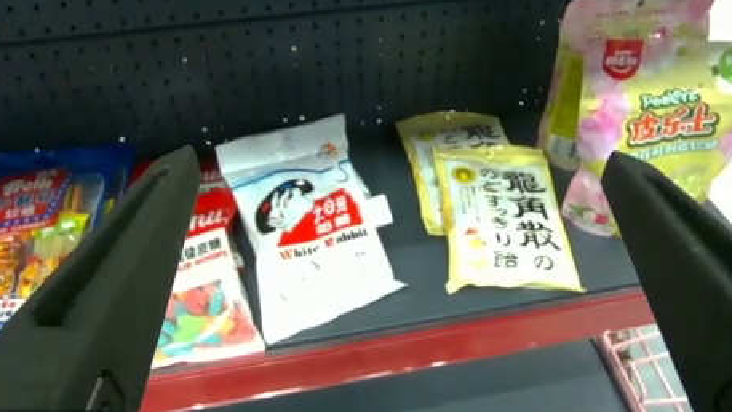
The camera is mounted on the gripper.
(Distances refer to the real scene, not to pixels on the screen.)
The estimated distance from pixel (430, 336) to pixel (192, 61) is 15.0 inches.
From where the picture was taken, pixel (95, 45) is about 21.0 inches away.
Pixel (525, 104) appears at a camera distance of 27.5 inches.
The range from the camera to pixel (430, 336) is 19.6 inches.
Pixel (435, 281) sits 20.5 inches from the camera.
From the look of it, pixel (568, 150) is 23.7 inches from the camera.
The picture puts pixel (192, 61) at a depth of 22.2 inches.
